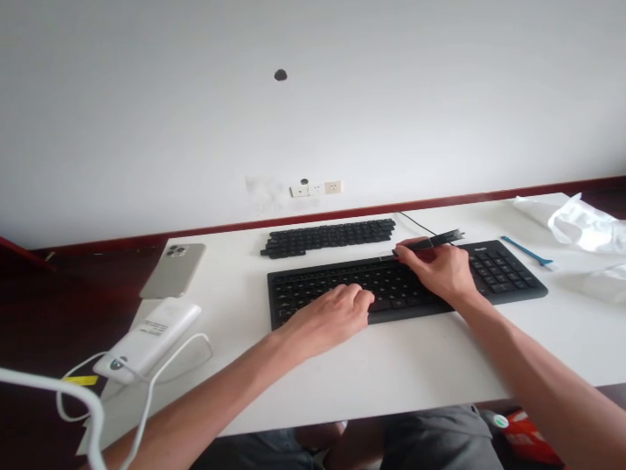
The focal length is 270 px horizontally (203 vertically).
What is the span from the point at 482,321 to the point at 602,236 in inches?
15.12

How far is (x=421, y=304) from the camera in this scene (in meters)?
0.394

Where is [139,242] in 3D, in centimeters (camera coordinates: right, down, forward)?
(-107.4, 6.4, 171.4)

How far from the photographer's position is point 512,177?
1.499 metres

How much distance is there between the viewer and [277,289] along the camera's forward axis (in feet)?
1.484

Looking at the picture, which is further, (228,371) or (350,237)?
(350,237)

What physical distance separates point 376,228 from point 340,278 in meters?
0.179

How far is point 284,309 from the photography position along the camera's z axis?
41.9cm

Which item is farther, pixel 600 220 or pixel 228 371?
pixel 600 220

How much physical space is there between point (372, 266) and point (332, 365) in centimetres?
21.5

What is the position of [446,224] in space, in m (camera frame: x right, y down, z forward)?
(0.273, -0.026, 0.548)

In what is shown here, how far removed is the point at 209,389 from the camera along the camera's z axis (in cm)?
26.9

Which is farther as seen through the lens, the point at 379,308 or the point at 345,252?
the point at 345,252

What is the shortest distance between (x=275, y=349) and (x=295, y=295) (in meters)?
0.145

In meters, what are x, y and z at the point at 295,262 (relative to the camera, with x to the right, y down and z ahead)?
(-0.033, 0.068, 0.504)

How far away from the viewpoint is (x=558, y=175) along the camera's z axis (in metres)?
1.462

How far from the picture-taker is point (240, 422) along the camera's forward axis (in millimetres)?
308

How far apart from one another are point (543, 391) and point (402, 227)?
0.382m

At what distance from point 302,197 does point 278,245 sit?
999 mm

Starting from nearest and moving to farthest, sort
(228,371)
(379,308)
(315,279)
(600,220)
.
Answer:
(228,371) → (379,308) → (315,279) → (600,220)

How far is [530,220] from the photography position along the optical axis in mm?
528

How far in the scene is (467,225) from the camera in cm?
54.2

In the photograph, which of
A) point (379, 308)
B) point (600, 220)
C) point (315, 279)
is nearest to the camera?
point (379, 308)
